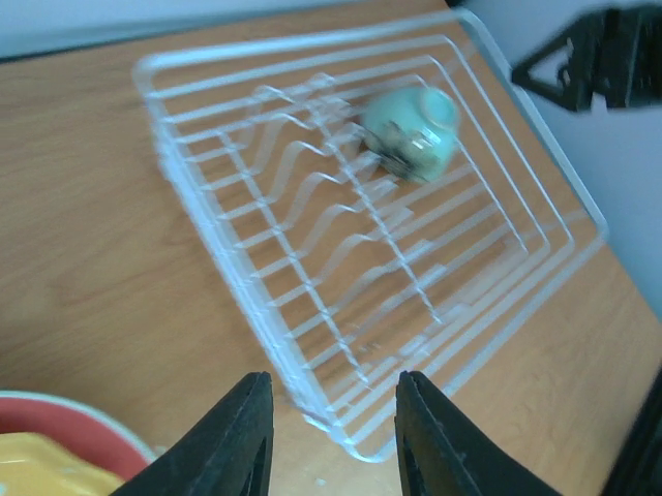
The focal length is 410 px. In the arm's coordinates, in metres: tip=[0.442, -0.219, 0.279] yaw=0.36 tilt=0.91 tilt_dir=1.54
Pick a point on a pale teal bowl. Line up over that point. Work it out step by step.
Pale teal bowl: pixel (410, 123)
Spot straight below the gripper: (185, 407)
Offset right in the image ≈ 0.181 m
Offset up in the image ≈ 0.280 m
Image right, in the arm's axes = (cos(yaw), sin(yaw)) = (cos(0.36), sin(0.36)) = (0.936, 0.352)
Image up, in the arm's axes = (-sin(yaw), cos(yaw)) = (-0.352, 0.936)
Move = offset right × image right + offset up × image up = 0.181 × (0.936, 0.352) + 0.280 × (-0.352, 0.936) = (0.071, 0.326) m
New position = tip + move = (0.442, -0.219) + (0.071, 0.326) = (0.513, 0.107) m
Length of the move = √(0.071² + 0.326²) = 0.334 m
Lined up before moving (within 0.02 m)? 0.334 ≥ 0.02, so no
